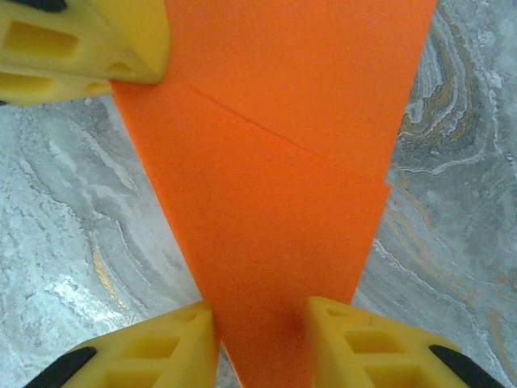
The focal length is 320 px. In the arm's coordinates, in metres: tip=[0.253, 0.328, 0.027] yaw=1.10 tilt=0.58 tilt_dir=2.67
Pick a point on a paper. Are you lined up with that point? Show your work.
Paper: at (275, 162)
Spot straight below the gripper: (263, 310)
Offset right in the picture: about 0.006 m
Offset up in the picture: about 0.046 m
Picture right, in the arm's axes = (cos(yaw), sin(yaw)) = (cos(1.10), sin(1.10)) = (0.454, 0.891)
Picture up, in the arm's axes = (-sin(yaw), cos(yaw)) = (-0.891, 0.454)
Move = offset right * picture right + offset up * picture up = 0.006 * (0.454, 0.891) + 0.046 * (-0.891, 0.454) = (-0.038, 0.026) m
Target = tip + move = (0.253, 0.328) + (-0.038, 0.026) = (0.215, 0.354) m
Length of the move = sqrt((-0.038)^2 + 0.026^2) = 0.046 m
Lined up (within 0.02 m)? 0.046 >= 0.02, so no
